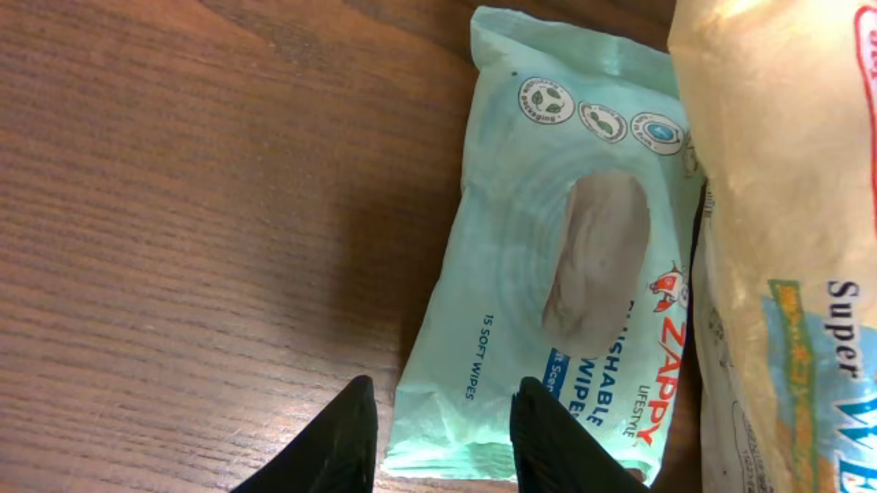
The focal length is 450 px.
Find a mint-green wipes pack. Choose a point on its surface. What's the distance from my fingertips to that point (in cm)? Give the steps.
Where the fingertips would meet: pixel (437, 404), depth ≈ 9.5 cm
Mint-green wipes pack: pixel (558, 303), depth ≈ 10.5 cm
Forward = object depth - fingertip depth = 10.5 - 9.5 = 1.0 cm
Right of the fingertips ≈ 2.9 cm
Down from the fingertips ≈ -2.0 cm
Straight-line distance = sqrt(forward^2 + right^2 + down^2) = sqrt(1.0^2 + 2.9^2 + (-2.0)^2) = 3.7 cm
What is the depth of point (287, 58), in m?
0.125
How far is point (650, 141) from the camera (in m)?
0.110
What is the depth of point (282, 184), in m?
0.127
